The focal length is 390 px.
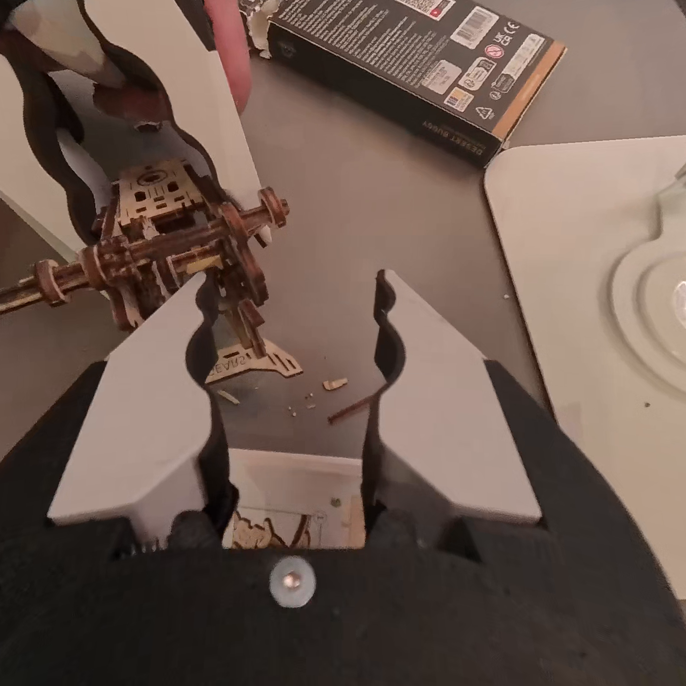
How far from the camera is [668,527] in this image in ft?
0.62

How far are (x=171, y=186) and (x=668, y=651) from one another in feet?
0.58

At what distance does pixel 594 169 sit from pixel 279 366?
221 millimetres

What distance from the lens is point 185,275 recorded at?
12.3 cm

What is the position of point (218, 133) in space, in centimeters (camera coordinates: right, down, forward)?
(-4.3, -7.1, 12.2)

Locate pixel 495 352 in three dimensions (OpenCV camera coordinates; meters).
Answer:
(0.072, 0.002, 0.207)

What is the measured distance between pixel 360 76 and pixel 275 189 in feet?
0.28

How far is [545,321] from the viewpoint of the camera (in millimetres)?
211

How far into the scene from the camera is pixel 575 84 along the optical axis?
26.4 centimetres

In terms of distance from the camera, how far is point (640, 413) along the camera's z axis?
7.99 inches

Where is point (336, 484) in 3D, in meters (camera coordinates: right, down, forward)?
(-0.005, 0.052, 0.156)

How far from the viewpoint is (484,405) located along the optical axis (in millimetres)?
85

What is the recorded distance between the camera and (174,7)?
108 millimetres

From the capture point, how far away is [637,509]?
191 mm

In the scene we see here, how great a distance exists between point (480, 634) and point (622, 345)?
0.20 meters

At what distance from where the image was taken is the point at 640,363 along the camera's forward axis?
210 millimetres

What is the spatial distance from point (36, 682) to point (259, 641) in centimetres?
2.3
